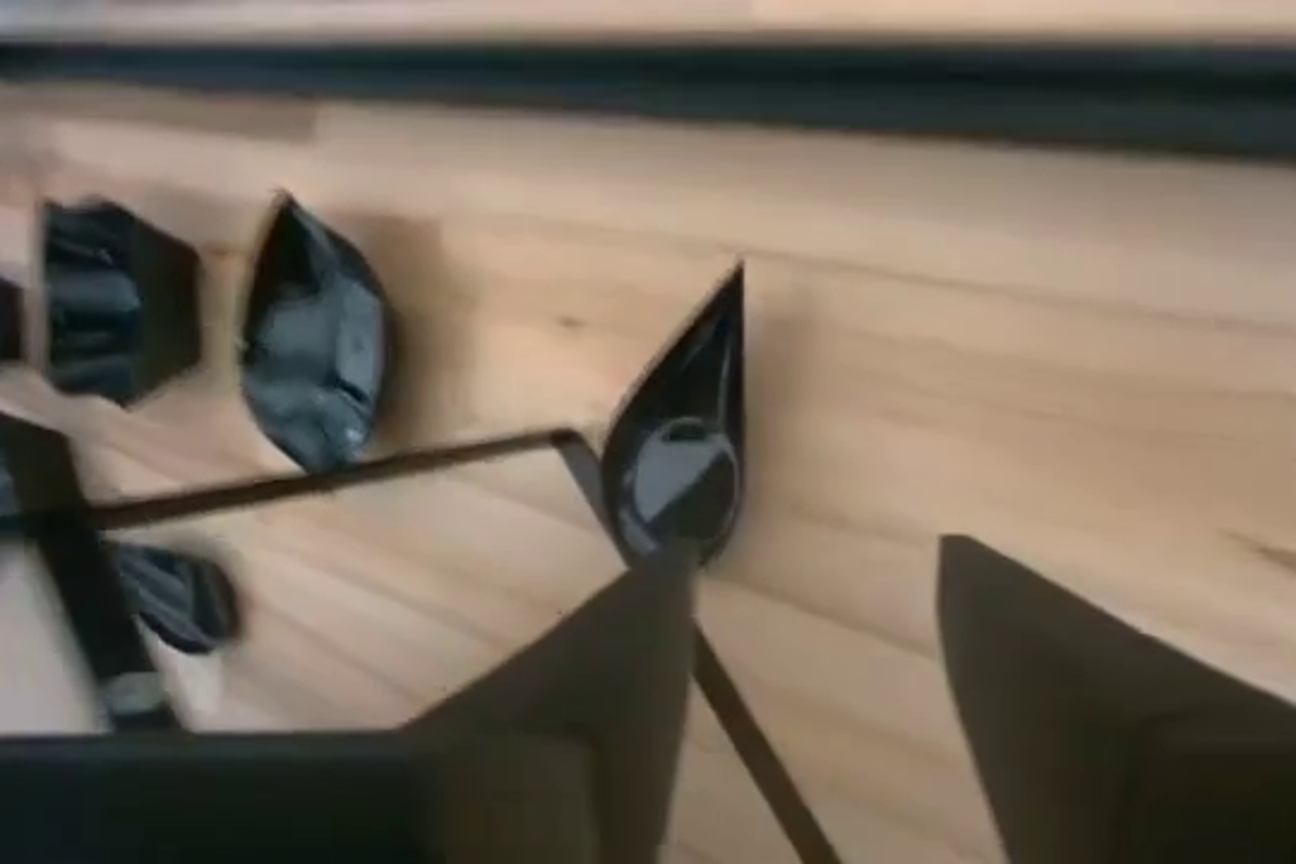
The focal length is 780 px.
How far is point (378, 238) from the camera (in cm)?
29.9
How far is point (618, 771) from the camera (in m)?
0.065
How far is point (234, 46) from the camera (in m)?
0.310
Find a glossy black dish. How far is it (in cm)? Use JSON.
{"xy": [318, 315], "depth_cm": 28.4}
